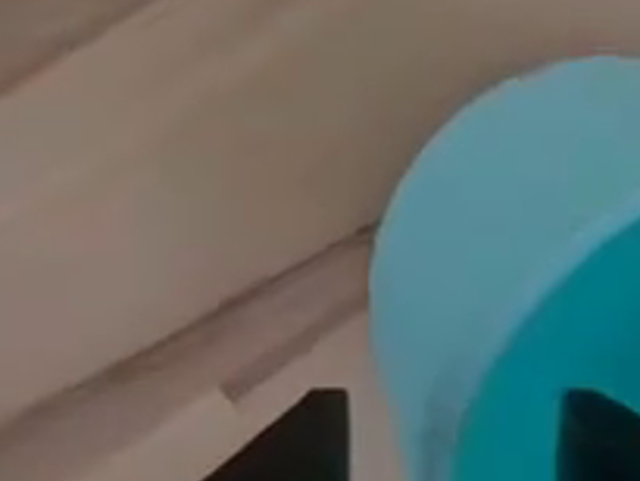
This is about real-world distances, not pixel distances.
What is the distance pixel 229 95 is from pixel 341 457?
0.347 feet

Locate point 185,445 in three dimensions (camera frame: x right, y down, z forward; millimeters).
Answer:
(-27, 41, 203)

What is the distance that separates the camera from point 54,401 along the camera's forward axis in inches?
7.83

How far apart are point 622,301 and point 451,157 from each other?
0.039m

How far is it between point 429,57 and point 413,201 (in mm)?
27

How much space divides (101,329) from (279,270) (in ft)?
0.118

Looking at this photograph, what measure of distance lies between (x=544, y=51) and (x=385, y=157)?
35 mm

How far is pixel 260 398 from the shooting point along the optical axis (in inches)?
7.91

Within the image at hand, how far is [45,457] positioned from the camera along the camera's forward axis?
0.665 ft

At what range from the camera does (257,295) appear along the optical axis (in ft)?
0.638

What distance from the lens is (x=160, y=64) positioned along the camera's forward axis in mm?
181

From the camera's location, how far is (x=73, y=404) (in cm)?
19.9

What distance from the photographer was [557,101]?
0.520ft

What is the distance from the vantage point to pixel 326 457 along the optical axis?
0.281 ft

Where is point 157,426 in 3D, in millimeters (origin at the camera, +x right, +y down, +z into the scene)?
(-32, 37, 202)

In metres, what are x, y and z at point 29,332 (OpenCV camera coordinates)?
(-0.055, 0.018, 0.195)

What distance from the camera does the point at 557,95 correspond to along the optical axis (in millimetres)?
162

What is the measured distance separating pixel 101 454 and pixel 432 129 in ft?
0.300
